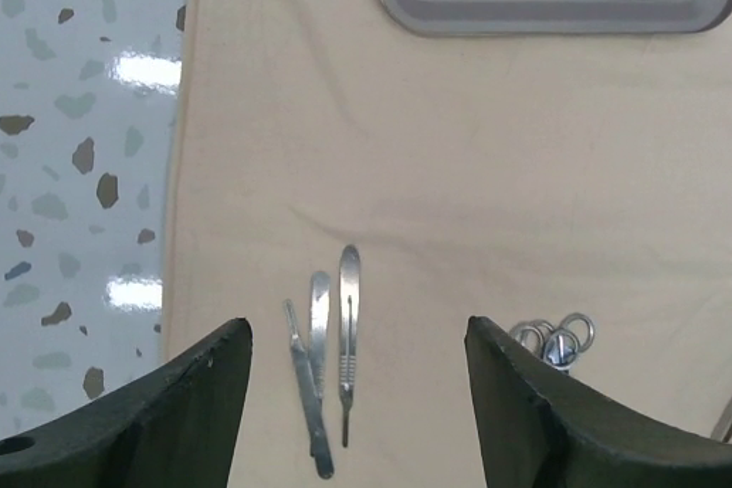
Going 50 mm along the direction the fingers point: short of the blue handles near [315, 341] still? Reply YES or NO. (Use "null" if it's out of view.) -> null
